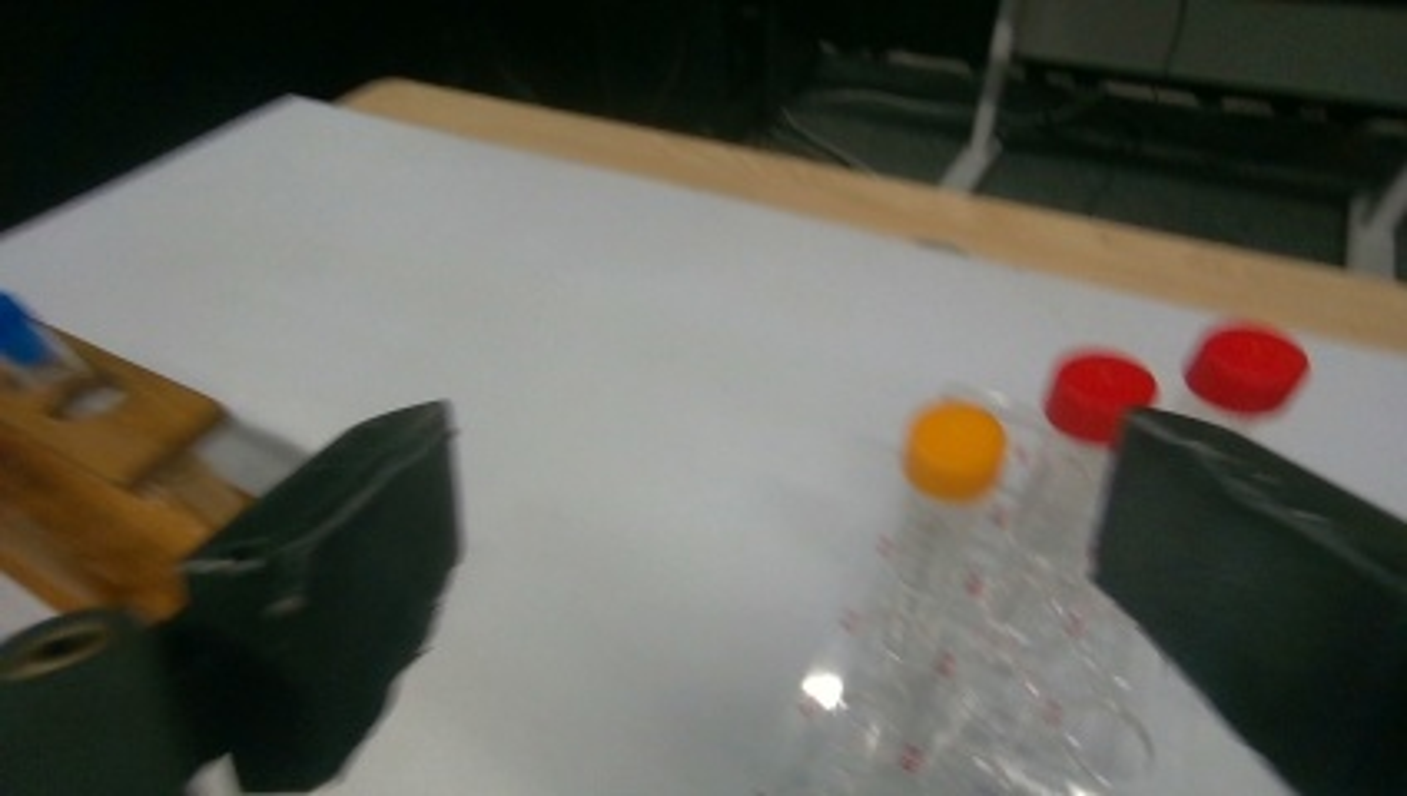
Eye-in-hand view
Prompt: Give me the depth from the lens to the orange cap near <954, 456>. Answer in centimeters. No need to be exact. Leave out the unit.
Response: 15

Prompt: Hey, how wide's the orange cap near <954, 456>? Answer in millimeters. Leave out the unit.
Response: 20

